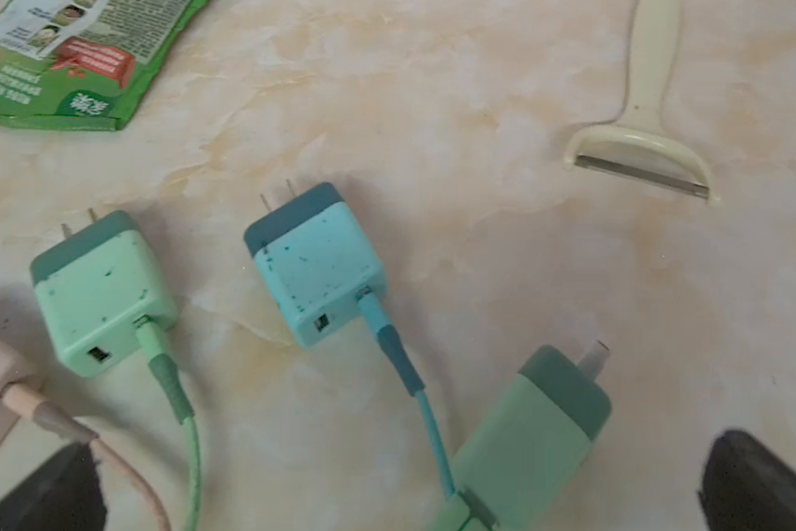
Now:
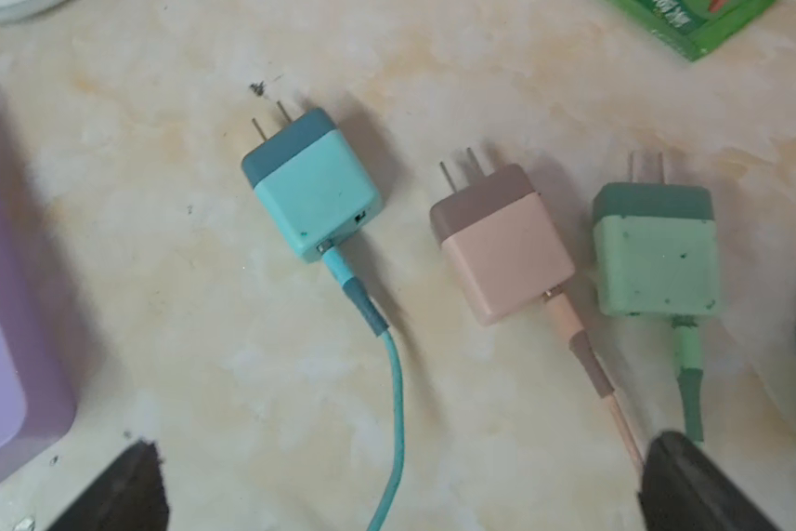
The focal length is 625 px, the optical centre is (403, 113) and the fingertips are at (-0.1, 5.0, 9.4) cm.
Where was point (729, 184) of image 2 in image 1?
[176, 199]
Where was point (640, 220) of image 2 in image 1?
[62, 272]
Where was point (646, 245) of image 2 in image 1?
[72, 287]
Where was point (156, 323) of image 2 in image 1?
out of view
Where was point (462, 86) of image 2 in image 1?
out of view
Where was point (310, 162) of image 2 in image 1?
out of view
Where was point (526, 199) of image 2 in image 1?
out of view
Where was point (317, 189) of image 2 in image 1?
out of view
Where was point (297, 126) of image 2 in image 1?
out of view
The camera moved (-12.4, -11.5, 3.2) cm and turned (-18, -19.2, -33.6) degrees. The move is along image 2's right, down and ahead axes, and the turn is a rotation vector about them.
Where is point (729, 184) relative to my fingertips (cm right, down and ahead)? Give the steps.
Match in image 1: (176, 199)
Lens distortion: small
With the camera's turn undone = (176, 199) rotated by (18, 19.2, 33.6) degrees = (429, -66)
Shift in x = 429 − 729 = -300 px
Pixels from centre = 429 − 403 = 26 px
Depth = (focal length × move right − pixels from centre × move ahead) / shift = (625 × (-12.4) − 26 × 3.2) / (-300) = (-7750 − 83.2) / (-300) = -7833.2 / (-300) = 26.1 cm
Right of the camera ≈ 13.7 cm
Down from the camera ≈ 2.8 cm
Offset = (right, down, depth) − fingertips = (13.7, 2.8, 26.1) − (-0.1, 5.0, 9.4) = (13.8, -2.2, 16.7) cm
Between the fingers? no
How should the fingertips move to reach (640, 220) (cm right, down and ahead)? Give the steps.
Match in image 1: (62, 272)
Lens distortion: small
With the camera's turn undone = (62, 272) rotated by (18, 19.2, 33.6) degrees = (315, -61)
Shift in x = 315 − 640 = -325 px
Pixels from centre = 315 − 403 = -88 px
Depth = (focal length × move right − pixels from centre × move ahead) / shift = (625 × (-12.4) − (-88) × 3.2) / (-325) = (-7750 − (-281.6)) / (-325) = -7468.4 / (-325) = 23.0 cm
Right of the camera ≈ 8.8 cm
Down from the camera ≈ 3.7 cm
Offset = (right, down, depth) − fingertips = (8.8, 3.7, 23.0) − (-0.1, 5.0, 9.4) = (8.9, -1.3, 13.6) cm
Between the fingers? no
